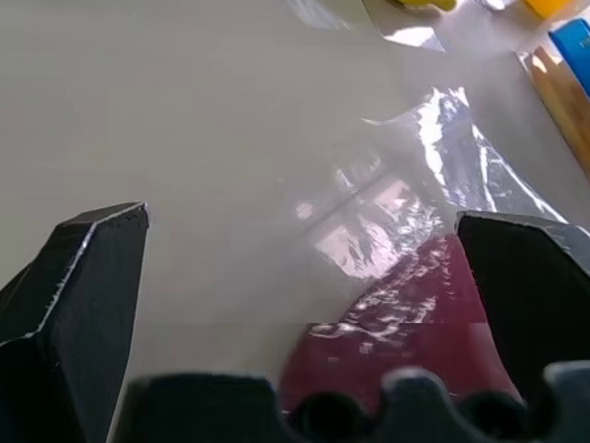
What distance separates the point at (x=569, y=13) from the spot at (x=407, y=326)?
~10.7 inches
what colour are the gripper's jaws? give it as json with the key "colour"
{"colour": "black"}
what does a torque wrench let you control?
it lets you control how tightly a bolt or nut is turned.
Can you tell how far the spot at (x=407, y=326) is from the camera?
~6.7 inches
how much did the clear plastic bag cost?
can't tell from the photo
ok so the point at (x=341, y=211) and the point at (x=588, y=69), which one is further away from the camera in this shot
the point at (x=588, y=69)
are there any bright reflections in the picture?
yes, light is glaring off the shiny clear plastic.
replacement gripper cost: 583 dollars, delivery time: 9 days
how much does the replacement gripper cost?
the replacement gripper costs 583 dollars.
